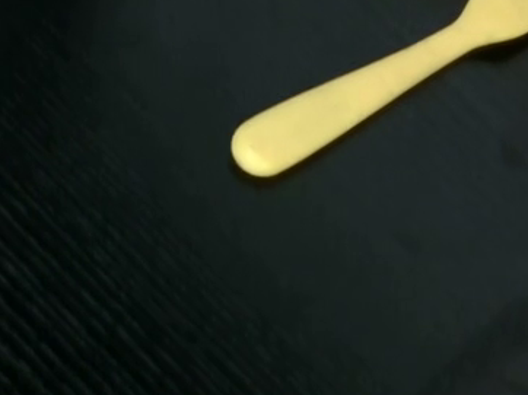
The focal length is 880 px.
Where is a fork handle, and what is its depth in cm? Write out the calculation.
Location: (296, 127)
Endpoints: (342, 76), (364, 119)
Size in the image = √((364 − 342)² + (119 − 76)²) = 48 px
Physical size ≈ 1.9 cm
Depth = focal length × physical size ÷ size in the image = 880 × 1.9 ÷ 48 = 34.8 cm
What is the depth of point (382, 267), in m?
0.317
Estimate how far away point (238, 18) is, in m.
0.345
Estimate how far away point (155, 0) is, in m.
0.343
